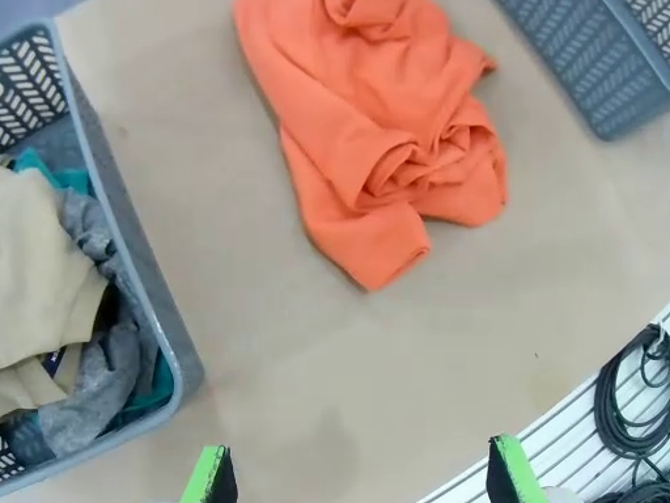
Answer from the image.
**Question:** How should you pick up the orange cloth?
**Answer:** Pinch a raised fold of the fabric and lift it gently.

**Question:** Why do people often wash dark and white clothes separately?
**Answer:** To keep dye from staining the whites

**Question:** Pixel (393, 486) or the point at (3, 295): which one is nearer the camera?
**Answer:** Looks like the point at (3, 295).

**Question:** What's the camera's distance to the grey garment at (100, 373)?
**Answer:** 25.2 cm, roughly.

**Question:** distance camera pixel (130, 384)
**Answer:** Around 27.9 cm.

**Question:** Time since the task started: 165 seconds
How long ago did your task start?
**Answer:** 165 seconds ago

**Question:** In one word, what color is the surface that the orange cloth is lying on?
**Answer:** Tan

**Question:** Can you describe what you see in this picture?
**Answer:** A crumpled orange cloth lies on a tan surface between a basket of clothes on the left and another grey basket at the top right, with a coiled dark cable at the lower right.

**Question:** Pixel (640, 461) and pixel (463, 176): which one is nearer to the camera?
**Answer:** I'd say pixel (463, 176).

